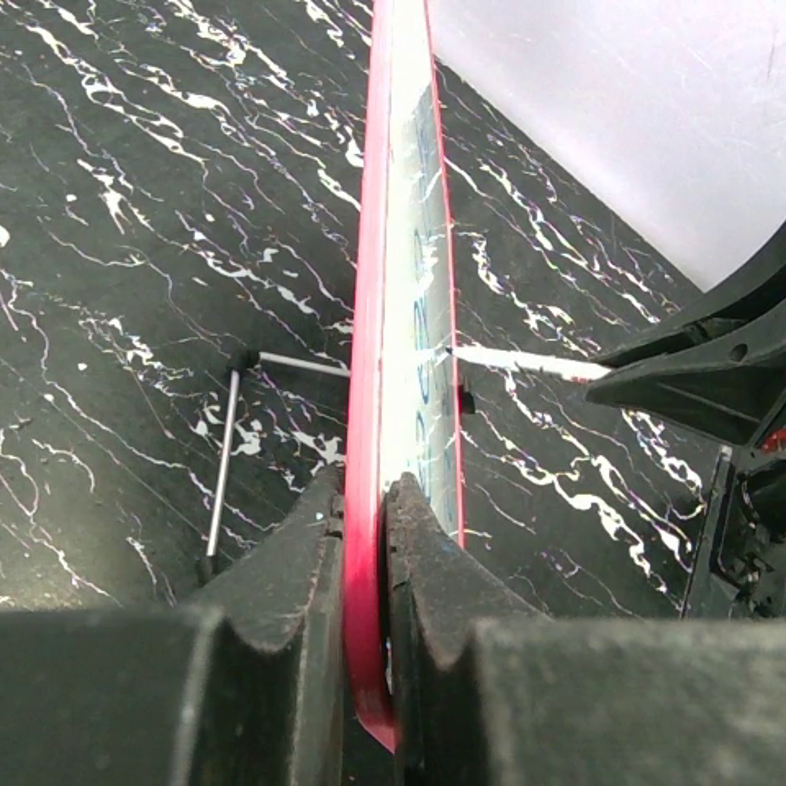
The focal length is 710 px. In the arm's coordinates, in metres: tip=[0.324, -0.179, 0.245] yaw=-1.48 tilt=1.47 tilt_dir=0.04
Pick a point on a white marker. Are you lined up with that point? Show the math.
White marker: at (560, 369)
Spot straight below the gripper: (365, 484)
Offset right in the image ≈ 0.159 m
Offset up in the image ≈ 0.144 m
Image right, in the arm's axes = (cos(yaw), sin(yaw)) = (cos(-1.48), sin(-1.48)) = (0.091, -0.996)
Image up, in the arm's axes = (-sin(yaw), cos(yaw)) = (0.996, 0.091)
Move = offset right × image right + offset up × image up = 0.159 × (0.091, -0.996) + 0.144 × (0.996, 0.091) = (0.158, -0.145) m
Target = tip + move = (0.324, -0.179) + (0.158, -0.145) = (0.482, -0.324) m
Distance to move = √(0.158² + (-0.145)²) = 0.214 m
Lined up (within 0.02 m)? 0.214 ≥ 0.02, so no
